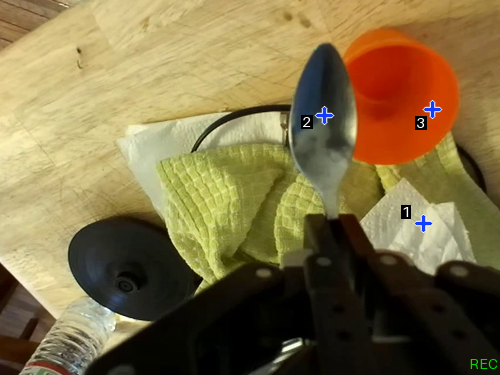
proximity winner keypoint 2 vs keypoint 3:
Keypoint 2.
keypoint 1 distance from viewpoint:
31.6 cm.
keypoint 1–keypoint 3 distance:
9.1 cm.
